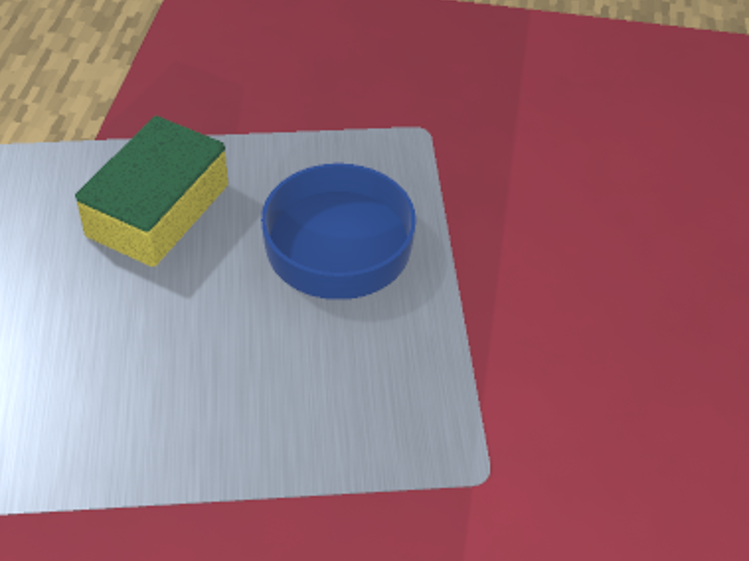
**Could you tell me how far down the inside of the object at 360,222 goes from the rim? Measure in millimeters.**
About 22 millimeters.

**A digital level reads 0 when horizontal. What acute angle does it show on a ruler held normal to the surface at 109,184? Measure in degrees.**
About 90 degrees.

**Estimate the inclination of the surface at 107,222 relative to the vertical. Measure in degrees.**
About 2 degrees.

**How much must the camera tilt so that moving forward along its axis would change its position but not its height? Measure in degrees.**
About 50 degrees.

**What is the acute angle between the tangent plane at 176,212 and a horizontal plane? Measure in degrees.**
About 88 degrees.

